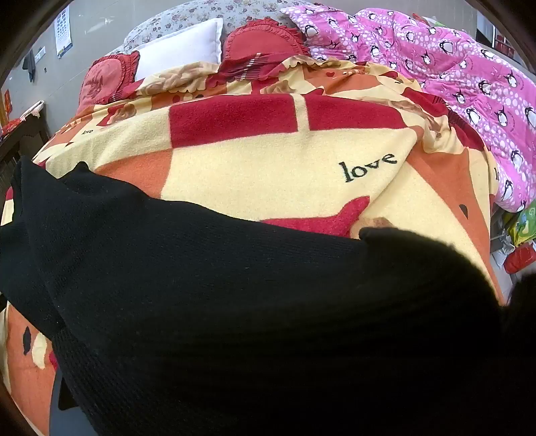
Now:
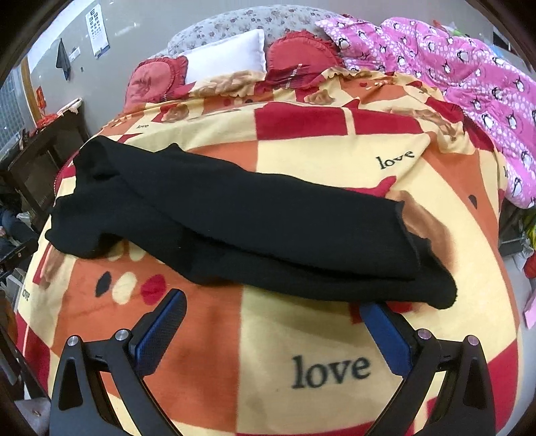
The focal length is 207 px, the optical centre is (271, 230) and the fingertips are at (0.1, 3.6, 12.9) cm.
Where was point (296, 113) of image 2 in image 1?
[228, 105]
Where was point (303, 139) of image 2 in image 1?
[234, 141]
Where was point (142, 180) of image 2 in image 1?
[35, 222]
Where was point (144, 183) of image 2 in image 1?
[36, 226]
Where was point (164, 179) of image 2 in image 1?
[47, 223]
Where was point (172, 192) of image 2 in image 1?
[51, 244]
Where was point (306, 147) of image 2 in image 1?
[236, 153]
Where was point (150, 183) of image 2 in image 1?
[39, 227]
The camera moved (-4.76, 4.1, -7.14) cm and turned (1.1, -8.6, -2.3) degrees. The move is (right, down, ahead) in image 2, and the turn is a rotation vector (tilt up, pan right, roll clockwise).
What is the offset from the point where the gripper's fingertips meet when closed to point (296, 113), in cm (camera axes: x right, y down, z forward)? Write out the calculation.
Match in image 1: (228, 105)
Lens distortion: too large to triangulate
Estimated depth ~ 25.2 cm
Right of the camera ~ 3.5 cm
Down from the camera ~ -16.2 cm
Offset = (right, down, depth) - fingertips = (3.5, -16.2, 25.2) - (0.1, 3.6, 12.9) = (3.4, -19.8, 12.3) cm
Is that point where the fingertips would close? no
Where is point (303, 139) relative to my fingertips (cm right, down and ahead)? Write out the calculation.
Match in image 1: (234, 141)
Lens distortion: too large to triangulate
Estimated depth ~ 25.5 cm
Right of the camera ~ 4.3 cm
Down from the camera ~ -12.2 cm
Offset = (right, down, depth) - fingertips = (4.3, -12.2, 25.5) - (0.1, 3.6, 12.9) = (4.2, -15.8, 12.6) cm
Is that point where the fingertips would close? no
